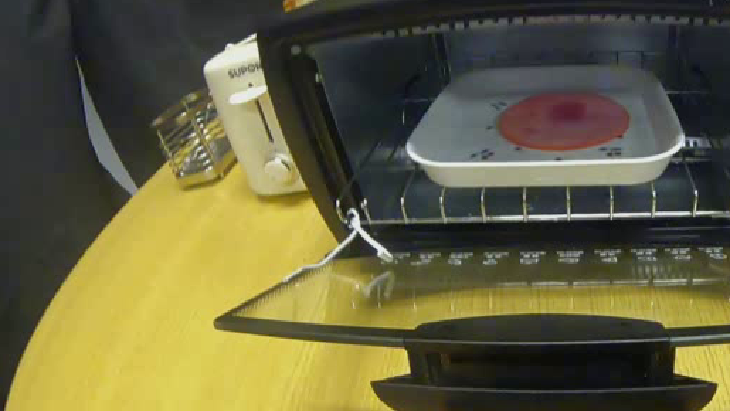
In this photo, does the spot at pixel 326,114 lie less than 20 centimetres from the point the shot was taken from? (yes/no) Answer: No
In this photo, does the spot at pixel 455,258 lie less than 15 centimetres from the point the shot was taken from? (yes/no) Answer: No
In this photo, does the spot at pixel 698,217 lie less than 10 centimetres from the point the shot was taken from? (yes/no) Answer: No
